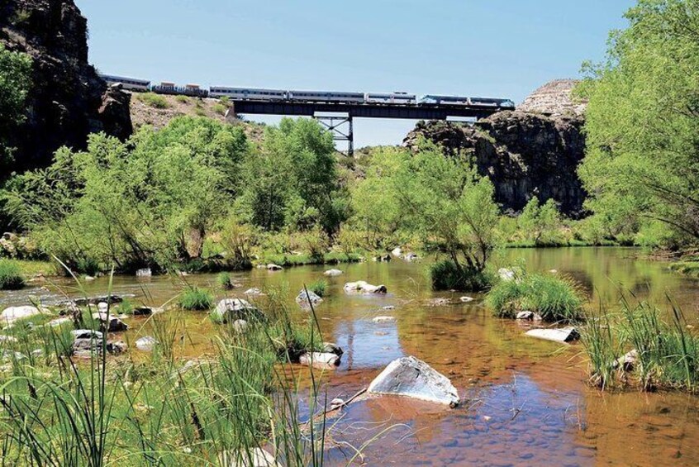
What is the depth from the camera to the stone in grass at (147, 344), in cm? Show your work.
Opposite edges: (135, 343), (157, 343)
True span across the view ≈ 38.8 cm
Span in pixels = 157 - 135 = 22 px
Focal length ≈ 520 px
Depth = focal length × true span / span in pixels = 520 × 38.8 / 22 = 917.1 cm
